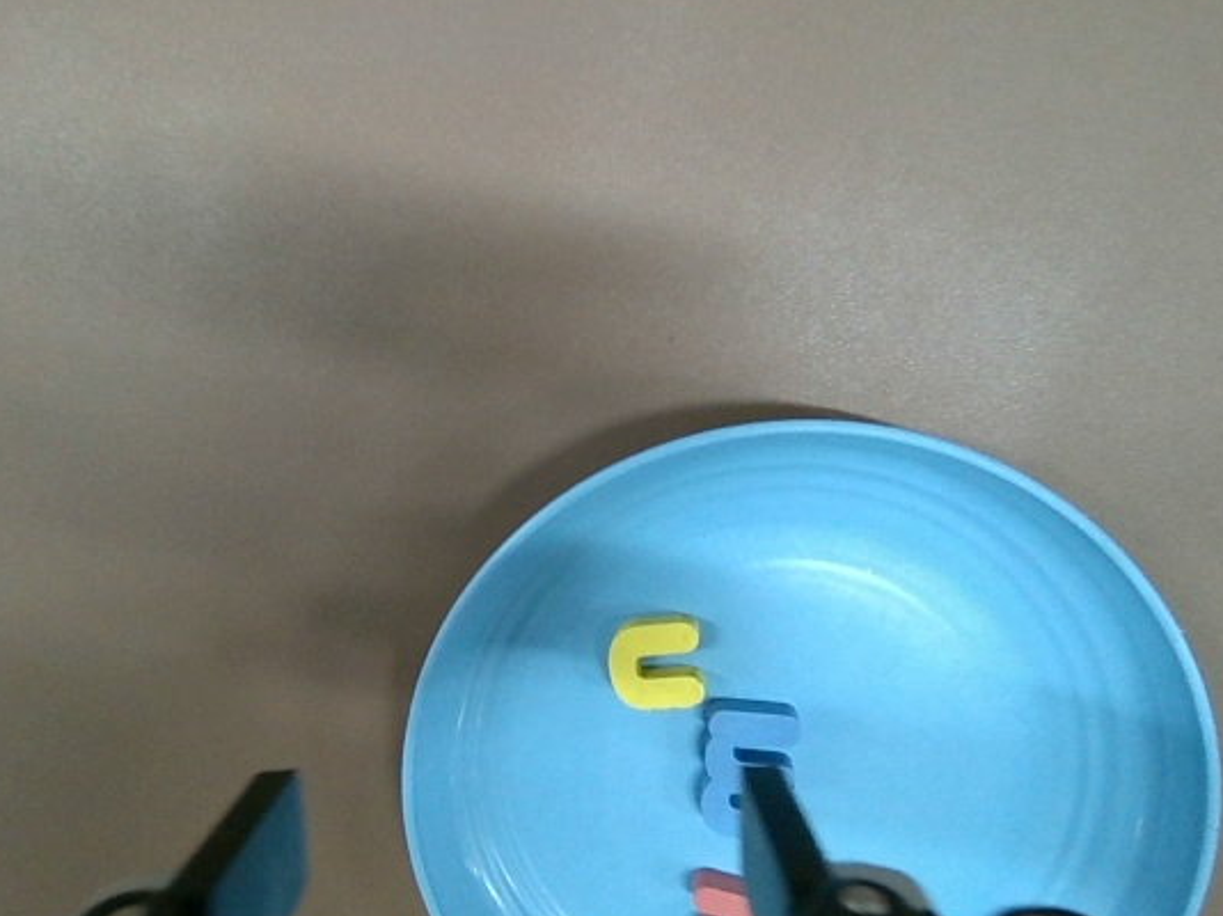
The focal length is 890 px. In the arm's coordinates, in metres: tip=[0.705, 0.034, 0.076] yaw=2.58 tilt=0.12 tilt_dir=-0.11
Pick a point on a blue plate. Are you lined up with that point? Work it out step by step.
Blue plate: at (990, 681)
Where the gripper would land: (567, 646)
Error right in the image ≈ 0.110 m
Error up in the image ≈ -0.008 m
Image right, in the arm's axes = (cos(yaw), sin(yaw)) = (cos(2.58), sin(2.58)) = (-0.846, 0.533)
Image up, in the arm's axes = (-sin(yaw), cos(yaw)) = (-0.533, -0.846)
Move = error right × image right + error up × image up = 0.110 × (-0.846, 0.533) + (-0.008) × (-0.533, -0.846) = (-0.089, 0.065) m
New position = tip + move = (0.705, 0.034) + (-0.089, 0.065) = (0.616, 0.099) m
Distance to move = √((-0.089)² + 0.065²) = 0.110 m
Lined up (within 0.02 m)? 0.110 ≥ 0.02, so no
